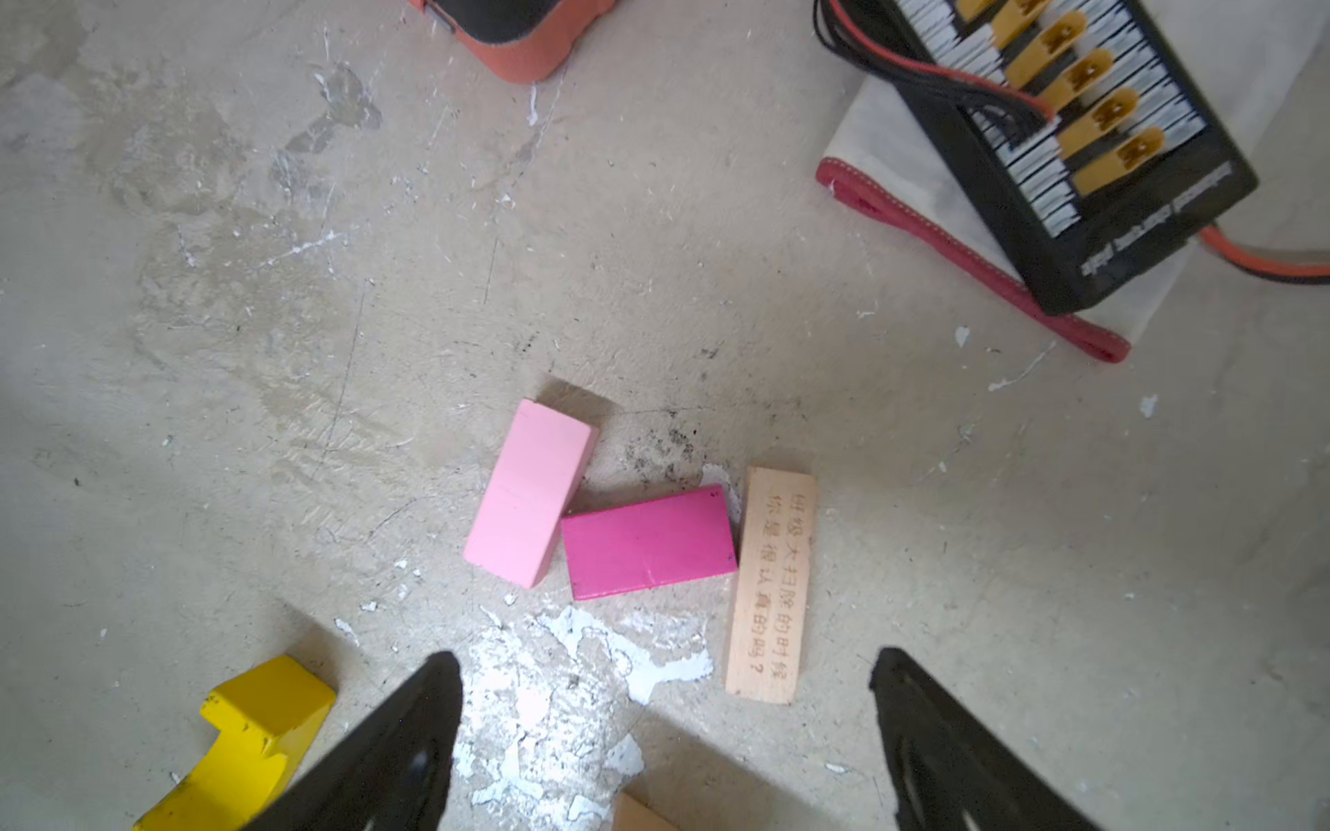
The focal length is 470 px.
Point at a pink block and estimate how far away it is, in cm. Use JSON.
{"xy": [547, 445], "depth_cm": 17.2}
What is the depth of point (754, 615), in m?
0.165
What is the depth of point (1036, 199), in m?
0.158
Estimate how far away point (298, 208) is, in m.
0.200
